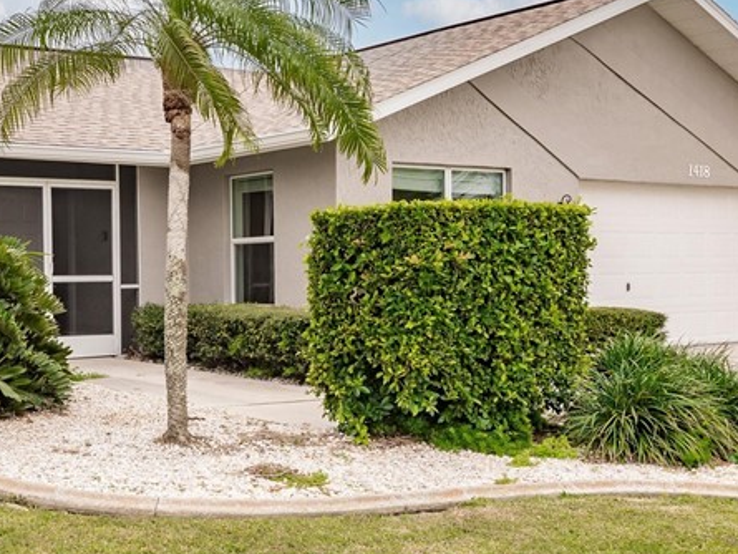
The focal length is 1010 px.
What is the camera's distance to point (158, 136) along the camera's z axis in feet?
47.3

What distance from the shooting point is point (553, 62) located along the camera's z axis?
14.6 meters

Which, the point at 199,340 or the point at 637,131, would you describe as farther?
the point at 637,131

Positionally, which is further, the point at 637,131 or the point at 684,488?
the point at 637,131

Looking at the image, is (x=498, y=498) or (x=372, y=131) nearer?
(x=498, y=498)

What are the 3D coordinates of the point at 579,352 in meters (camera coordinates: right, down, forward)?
(1.51, 0.57, 7.94)

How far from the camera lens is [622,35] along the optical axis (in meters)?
15.4

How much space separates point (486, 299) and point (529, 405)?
88 cm

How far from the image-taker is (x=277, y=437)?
25.9ft

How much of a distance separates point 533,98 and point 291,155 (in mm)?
3537

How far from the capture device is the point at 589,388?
8.03 meters

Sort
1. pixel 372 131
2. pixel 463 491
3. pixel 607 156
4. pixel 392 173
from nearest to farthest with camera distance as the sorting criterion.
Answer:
pixel 463 491, pixel 372 131, pixel 392 173, pixel 607 156

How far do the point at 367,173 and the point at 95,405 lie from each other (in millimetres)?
3521

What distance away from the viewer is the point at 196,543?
199 inches

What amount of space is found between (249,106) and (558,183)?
4383mm

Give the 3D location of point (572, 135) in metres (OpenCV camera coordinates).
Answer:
(2.72, -1.95, 14.87)

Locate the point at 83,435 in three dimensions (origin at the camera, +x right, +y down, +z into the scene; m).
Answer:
(-2.23, 1.25, 7.64)

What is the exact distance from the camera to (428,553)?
5.13 metres

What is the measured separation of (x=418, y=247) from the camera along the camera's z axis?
24.7 feet

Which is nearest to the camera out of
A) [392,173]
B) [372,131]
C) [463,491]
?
[463,491]

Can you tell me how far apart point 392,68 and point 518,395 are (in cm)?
736

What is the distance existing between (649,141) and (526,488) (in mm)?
10310

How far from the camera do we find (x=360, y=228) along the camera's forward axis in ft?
25.3
